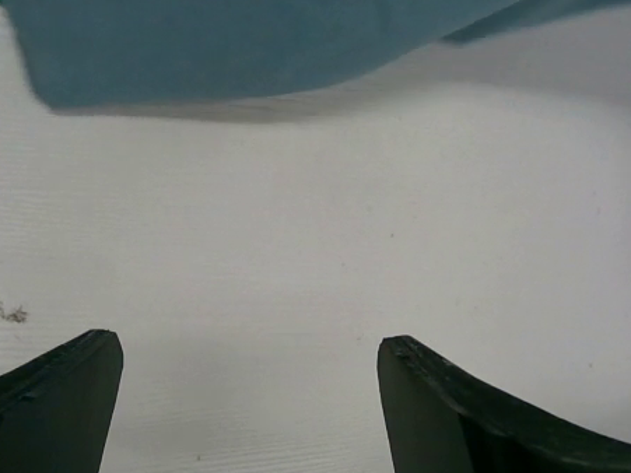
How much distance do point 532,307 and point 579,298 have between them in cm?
4.9

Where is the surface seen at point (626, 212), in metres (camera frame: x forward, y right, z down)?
(0.455, 0.245, -0.018)

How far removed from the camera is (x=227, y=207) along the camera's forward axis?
0.320 meters

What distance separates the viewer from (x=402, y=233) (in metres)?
0.373

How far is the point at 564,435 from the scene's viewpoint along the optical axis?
0.080 metres

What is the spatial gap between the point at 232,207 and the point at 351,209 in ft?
0.257

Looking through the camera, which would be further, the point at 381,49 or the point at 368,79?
the point at 368,79

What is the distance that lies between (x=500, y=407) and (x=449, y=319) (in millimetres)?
319

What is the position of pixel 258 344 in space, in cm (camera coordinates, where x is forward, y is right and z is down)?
(34.2, -3.7, 6.9)

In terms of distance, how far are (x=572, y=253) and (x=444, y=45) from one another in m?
0.194

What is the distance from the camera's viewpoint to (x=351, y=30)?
30.2 centimetres

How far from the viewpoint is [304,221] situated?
13.47 inches

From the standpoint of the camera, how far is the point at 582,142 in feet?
1.391

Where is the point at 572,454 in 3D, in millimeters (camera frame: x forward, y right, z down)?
(68, 32, 27)

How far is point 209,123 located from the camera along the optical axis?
12.16 inches

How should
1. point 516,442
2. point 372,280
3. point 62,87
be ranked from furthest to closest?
point 372,280 → point 62,87 → point 516,442

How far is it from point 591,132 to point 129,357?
36.3 centimetres

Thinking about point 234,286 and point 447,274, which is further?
point 447,274

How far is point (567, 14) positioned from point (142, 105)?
26.9 cm

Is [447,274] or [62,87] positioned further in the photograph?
[447,274]

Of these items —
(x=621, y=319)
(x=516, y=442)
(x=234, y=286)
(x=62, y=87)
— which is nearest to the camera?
(x=516, y=442)

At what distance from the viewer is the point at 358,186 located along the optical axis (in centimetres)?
35.4

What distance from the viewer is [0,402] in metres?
0.085
